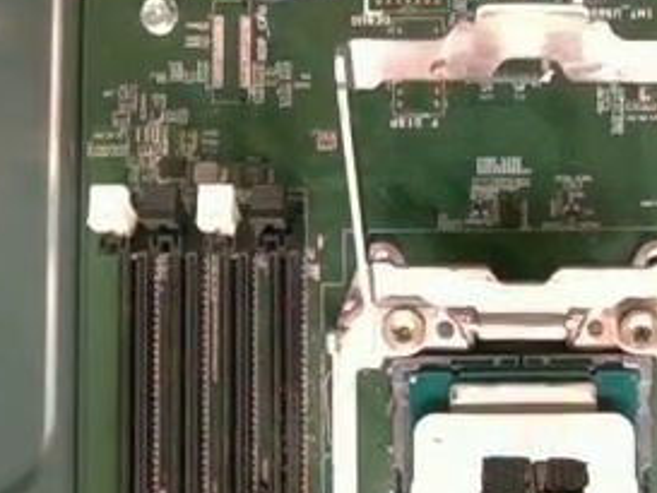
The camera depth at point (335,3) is 19.5 centimetres.
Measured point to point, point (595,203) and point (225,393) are 8.4 centimetres apart.
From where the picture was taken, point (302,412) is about 19.9 centimetres away.
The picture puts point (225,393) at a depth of 20.2 centimetres.
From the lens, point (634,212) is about 18.7 centimetres away.
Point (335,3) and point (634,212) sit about 7.5 centimetres from each other.
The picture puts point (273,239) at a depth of 19.6 centimetres.
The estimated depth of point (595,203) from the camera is 18.8 centimetres.
